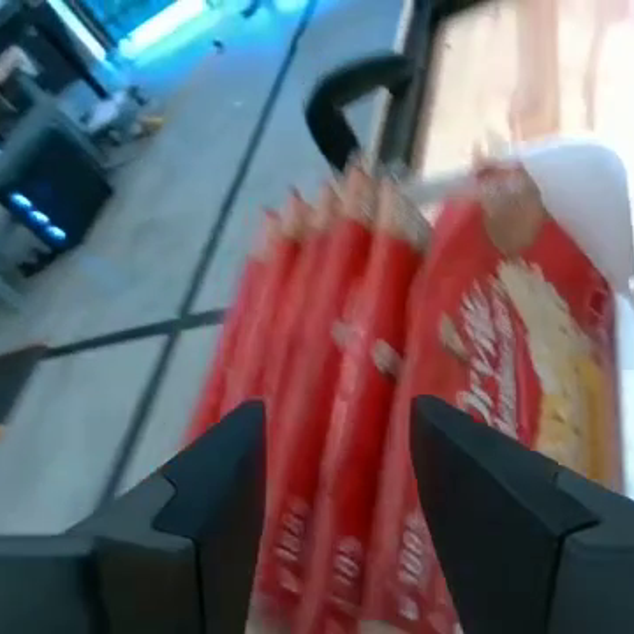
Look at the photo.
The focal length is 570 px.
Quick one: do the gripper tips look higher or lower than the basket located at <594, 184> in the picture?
Lower
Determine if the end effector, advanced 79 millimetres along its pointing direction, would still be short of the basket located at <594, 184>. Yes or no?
Yes
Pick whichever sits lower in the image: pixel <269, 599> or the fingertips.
Pixel <269, 599>
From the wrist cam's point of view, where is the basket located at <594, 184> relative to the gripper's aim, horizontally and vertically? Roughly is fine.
Right by 99 millimetres, up by 33 millimetres
